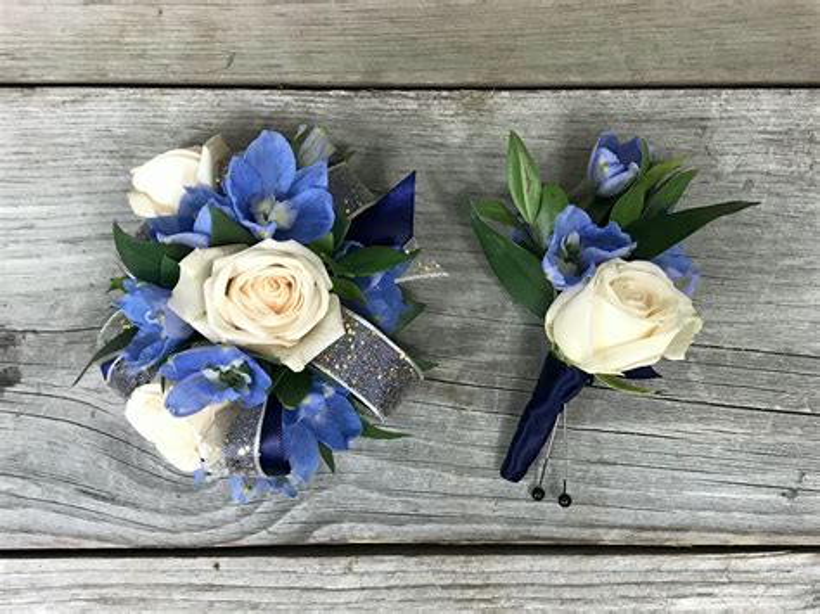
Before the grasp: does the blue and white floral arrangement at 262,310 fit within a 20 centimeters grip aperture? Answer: yes
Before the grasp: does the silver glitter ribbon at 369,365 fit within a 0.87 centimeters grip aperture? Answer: no
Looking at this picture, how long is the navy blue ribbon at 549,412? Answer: 5.8 centimeters
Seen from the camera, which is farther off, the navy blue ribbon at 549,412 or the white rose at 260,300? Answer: the navy blue ribbon
